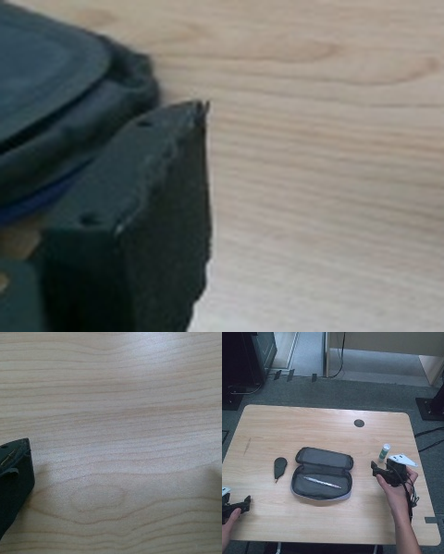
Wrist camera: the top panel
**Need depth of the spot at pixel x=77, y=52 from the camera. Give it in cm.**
21.7 cm.

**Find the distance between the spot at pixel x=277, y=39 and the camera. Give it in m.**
0.231 m.

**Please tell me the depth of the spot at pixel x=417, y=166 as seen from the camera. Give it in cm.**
19.2 cm.

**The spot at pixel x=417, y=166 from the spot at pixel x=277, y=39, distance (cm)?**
6.9 cm.

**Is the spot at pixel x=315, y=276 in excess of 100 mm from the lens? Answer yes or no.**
Yes.

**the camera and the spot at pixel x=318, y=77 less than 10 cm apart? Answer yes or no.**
No.

